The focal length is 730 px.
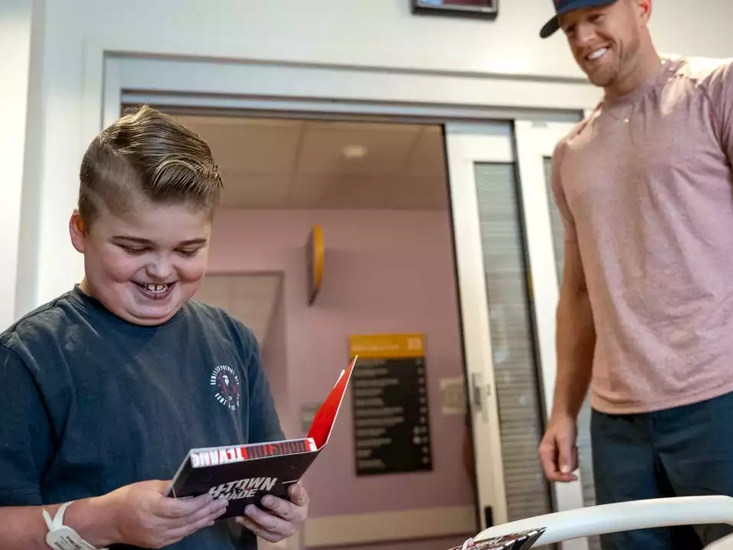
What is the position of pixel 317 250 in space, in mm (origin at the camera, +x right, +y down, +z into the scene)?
(-236, -116, 3530)

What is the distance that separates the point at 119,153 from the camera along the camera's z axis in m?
0.90

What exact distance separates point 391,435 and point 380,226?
115cm

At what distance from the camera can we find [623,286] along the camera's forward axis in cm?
126

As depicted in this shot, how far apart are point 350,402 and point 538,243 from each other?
192cm

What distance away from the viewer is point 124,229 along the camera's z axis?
865 millimetres

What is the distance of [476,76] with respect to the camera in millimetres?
2053

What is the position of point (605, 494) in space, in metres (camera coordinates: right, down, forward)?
(0.41, 0.38, 1.24)

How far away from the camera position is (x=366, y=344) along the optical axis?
384 cm

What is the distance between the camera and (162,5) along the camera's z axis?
6.22 ft

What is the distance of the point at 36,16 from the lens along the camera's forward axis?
1.72 meters

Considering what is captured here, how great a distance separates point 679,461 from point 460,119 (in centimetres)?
125

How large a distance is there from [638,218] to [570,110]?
3.13ft

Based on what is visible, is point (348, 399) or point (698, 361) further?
point (348, 399)

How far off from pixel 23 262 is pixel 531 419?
131cm

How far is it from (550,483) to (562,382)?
59 cm

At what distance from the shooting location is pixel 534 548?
185 centimetres

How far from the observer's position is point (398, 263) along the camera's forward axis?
4.02 metres

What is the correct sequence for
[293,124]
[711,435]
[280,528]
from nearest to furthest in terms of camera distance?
[280,528]
[711,435]
[293,124]

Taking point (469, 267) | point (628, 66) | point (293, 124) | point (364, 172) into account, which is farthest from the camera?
point (364, 172)

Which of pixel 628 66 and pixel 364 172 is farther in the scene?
pixel 364 172

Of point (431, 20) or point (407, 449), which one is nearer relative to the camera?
point (431, 20)

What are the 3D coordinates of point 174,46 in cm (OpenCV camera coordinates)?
(-48, -58, 187)
